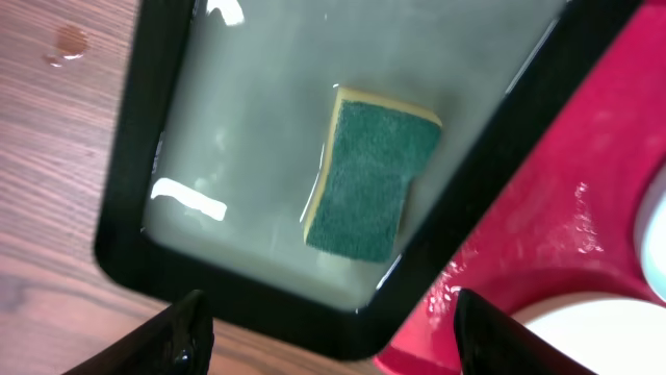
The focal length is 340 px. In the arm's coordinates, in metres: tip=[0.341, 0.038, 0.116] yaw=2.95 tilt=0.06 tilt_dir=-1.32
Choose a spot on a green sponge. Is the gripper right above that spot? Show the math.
Green sponge: at (370, 178)
Where the gripper would land: (336, 181)
Gap right in the image ~ 0.018 m
Gap up in the image ~ 0.002 m
Image right, in the arm's axes = (cos(yaw), sin(yaw)) = (cos(2.95), sin(2.95)) = (-0.982, 0.190)
Image up, in the arm's axes = (-sin(yaw), cos(yaw)) = (-0.190, -0.982)
Move = gap right * image right + gap up * image up = 0.018 * (-0.982, 0.190) + 0.002 * (-0.190, -0.982) = (-0.018, 0.001) m
New position = tip + move = (0.341, 0.038) + (-0.018, 0.001) = (0.323, 0.039) m
Distance to move = sqrt((-0.018)**2 + 0.001**2) = 0.018 m
Lined up (within 0.02 m)? 0.018 < 0.02, so yes
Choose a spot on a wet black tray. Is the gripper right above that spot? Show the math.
Wet black tray: at (136, 188)
Where the gripper would land: (336, 181)
Gap right in the image ~ -0.120 m
Gap up in the image ~ -0.011 m
Image right, in the arm's axes = (cos(yaw), sin(yaw)) = (cos(2.95), sin(2.95)) = (-0.982, 0.190)
Image up, in the arm's axes = (-sin(yaw), cos(yaw)) = (-0.190, -0.982)
Move = gap right * image right + gap up * image up = -0.120 * (-0.982, 0.190) + (-0.011) * (-0.190, -0.982) = (0.120, -0.012) m
New position = tip + move = (0.341, 0.038) + (0.120, -0.012) = (0.461, 0.026) m
Distance to move = sqrt(0.120**2 + (-0.012)**2) = 0.121 m
Lined up (within 0.02 m)? 0.121 >= 0.02, so no
